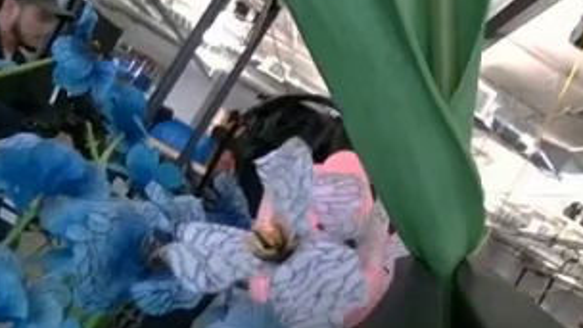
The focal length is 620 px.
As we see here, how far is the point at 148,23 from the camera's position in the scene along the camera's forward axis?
17.778 ft

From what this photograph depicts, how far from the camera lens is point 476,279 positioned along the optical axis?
91 mm

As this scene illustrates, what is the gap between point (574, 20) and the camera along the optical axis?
350.6 cm

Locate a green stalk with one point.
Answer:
(445,96)

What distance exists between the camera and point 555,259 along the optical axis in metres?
4.86

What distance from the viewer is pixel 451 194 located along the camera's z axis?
0.10 meters

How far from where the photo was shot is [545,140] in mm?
5029

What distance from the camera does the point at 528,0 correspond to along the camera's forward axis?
2.39 meters

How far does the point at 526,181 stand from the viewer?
497.8cm
